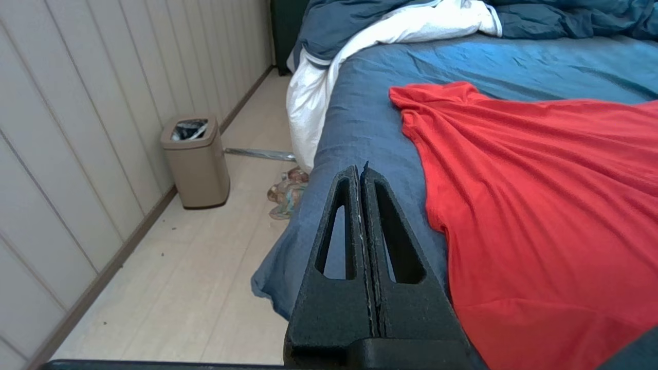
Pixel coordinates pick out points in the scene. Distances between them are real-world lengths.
(1) What is the distance between the spot at pixel (549, 15) and the spot at pixel (592, 232), measured point to point?
Solution: About 84.3 centimetres
(2) What is the distance between the spot at pixel (190, 32) and the spot at pixel (454, 115), measured point to point?
Solution: About 107.2 centimetres
(3) What is the distance between the spot at pixel (381, 88) and the spot at pixel (106, 193), measured point to point?
Solution: About 75.7 centimetres
(4) How much distance separates the camera from the spot at pixel (381, 88)?
Solution: About 64.2 centimetres
(5) Which one is closer to the lens, the spot at pixel (106, 193) or the spot at pixel (190, 32), in this image?
Solution: The spot at pixel (106, 193)
(6) Give me the depth of the spot at pixel (454, 115).
Solution: About 54.2 centimetres
